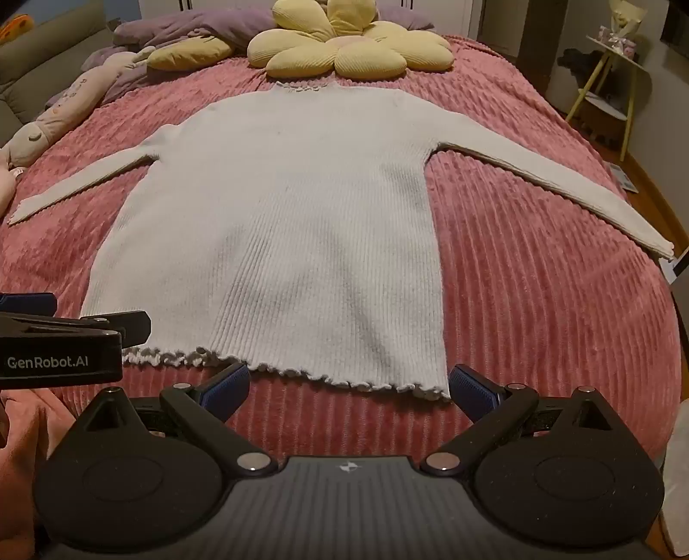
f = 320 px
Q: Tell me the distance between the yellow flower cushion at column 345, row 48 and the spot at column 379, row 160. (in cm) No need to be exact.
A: About 44cm
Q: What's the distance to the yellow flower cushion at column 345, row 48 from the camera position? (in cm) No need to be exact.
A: About 58cm
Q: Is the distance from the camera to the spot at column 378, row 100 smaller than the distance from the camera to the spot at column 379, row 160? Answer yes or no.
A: No
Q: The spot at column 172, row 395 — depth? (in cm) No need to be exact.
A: About 8cm
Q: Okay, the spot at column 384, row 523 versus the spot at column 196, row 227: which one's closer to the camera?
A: The spot at column 384, row 523
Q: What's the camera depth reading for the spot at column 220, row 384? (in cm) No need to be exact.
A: About 10cm
